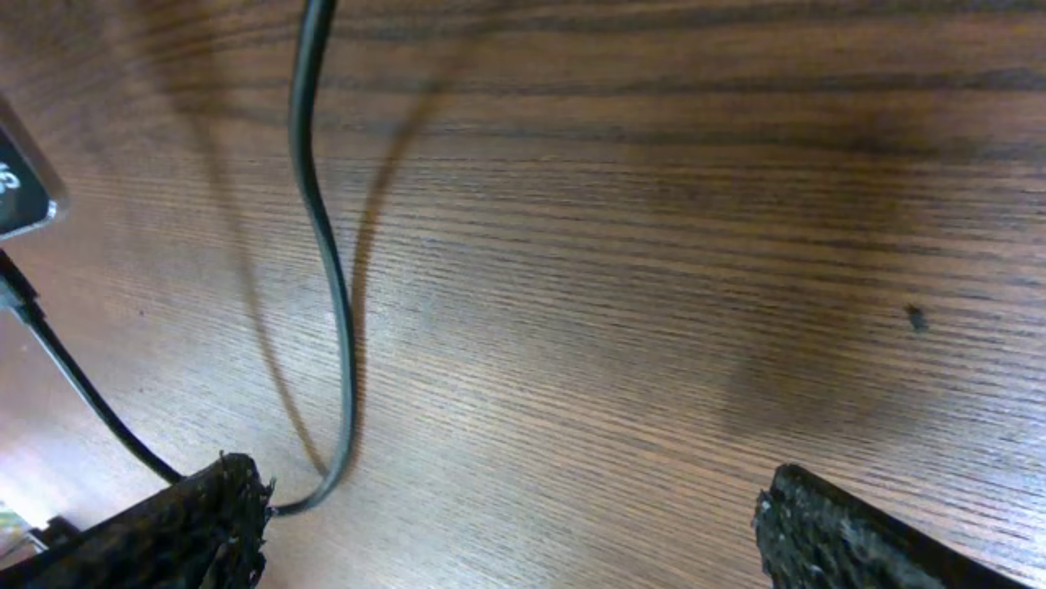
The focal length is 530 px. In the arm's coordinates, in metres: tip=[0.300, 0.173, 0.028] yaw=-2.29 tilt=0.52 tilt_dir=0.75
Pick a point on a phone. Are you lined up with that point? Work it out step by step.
Phone: at (35, 198)
Going straight down, the gripper lands at: (598, 389)
Gap right in the image: about -0.156 m
Gap up in the image: about 0.036 m
Image right, in the arm's axes = (cos(yaw), sin(yaw)) = (cos(-2.29), sin(-2.29)) = (-0.659, -0.752)
Image up, in the arm's axes = (-sin(yaw), cos(yaw)) = (0.752, -0.659)
Move = gap right * image right + gap up * image up = -0.156 * (-0.659, -0.752) + 0.036 * (0.752, -0.659) = (0.130, 0.094) m
Goal = tip + move = (0.300, 0.173) + (0.130, 0.094) = (0.430, 0.267) m
Distance to move = sqrt(0.130^2 + 0.094^2) = 0.160 m
Lined up (within 0.02 m)? 0.160 >= 0.02, so no
